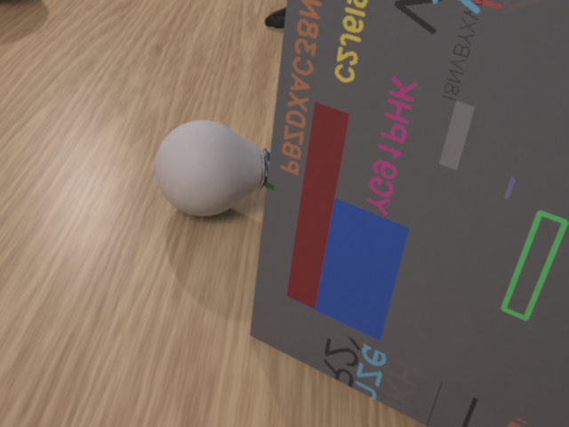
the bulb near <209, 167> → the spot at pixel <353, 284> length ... 72 millimeters
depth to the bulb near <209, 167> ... 212 millimeters
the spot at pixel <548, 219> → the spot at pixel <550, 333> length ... 26 millimeters
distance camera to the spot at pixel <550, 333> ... 139 millimeters
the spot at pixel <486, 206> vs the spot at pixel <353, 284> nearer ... The spot at pixel <486, 206>
